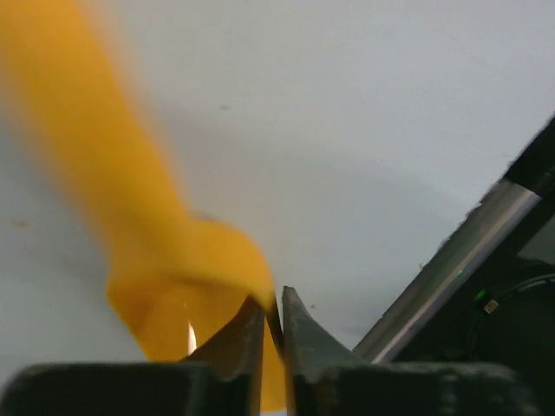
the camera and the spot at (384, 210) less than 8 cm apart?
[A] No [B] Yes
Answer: A
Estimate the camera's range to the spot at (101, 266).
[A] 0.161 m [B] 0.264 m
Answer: A
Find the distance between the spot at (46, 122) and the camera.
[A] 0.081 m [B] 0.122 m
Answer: B
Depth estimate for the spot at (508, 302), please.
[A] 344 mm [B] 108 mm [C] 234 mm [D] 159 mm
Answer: D
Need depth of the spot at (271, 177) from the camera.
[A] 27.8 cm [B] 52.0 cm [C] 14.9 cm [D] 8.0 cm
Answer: C
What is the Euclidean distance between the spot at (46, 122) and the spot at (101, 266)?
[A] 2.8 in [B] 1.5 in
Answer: A
